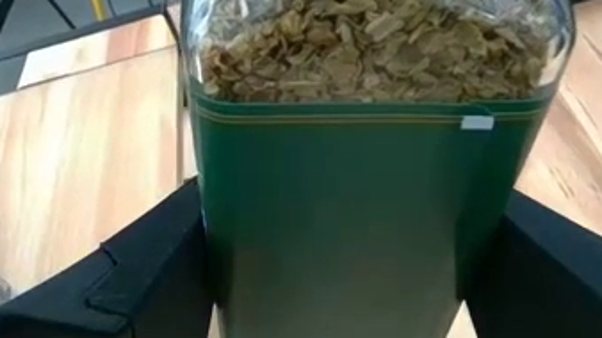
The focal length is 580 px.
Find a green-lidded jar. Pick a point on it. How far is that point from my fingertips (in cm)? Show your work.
Where the fingertips would meet: pixel (341, 199), depth ~ 11.0 cm
Green-lidded jar: pixel (380, 24), depth ~ 6.3 cm
Ahead = object depth - fingertip depth = 6.3 - 11.0 = -4.7 cm
Right of the fingertips ~ 0.0 cm
Down from the fingertips ~ -2.7 cm
Straight-line distance = sqrt(ahead**2 + right**2 + down**2) = sqrt((-4.7)**2 + 0.0**2 + (-2.7)**2) = 5.4 cm
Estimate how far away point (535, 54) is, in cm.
6.4
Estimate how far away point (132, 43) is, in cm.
46.1
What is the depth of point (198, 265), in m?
0.081
